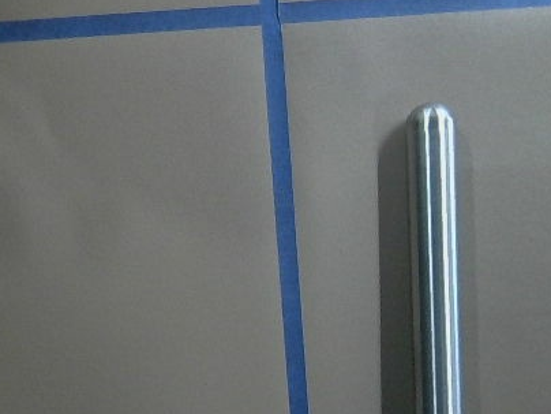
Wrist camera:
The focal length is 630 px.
Relative to the camera, the spot at pixel [374, 309] sits at a depth of 326 mm.
The spot at pixel [374, 309] and the spot at pixel [413, 213] sit about 53 mm from each other.
Seen from the camera, the spot at pixel [493, 174] lies at a depth of 326 mm.
Along the camera's viewing axis, the spot at pixel [26, 297] is 318 mm out.
From where the picture was taken, the spot at pixel [389, 217] is about 325 mm away.
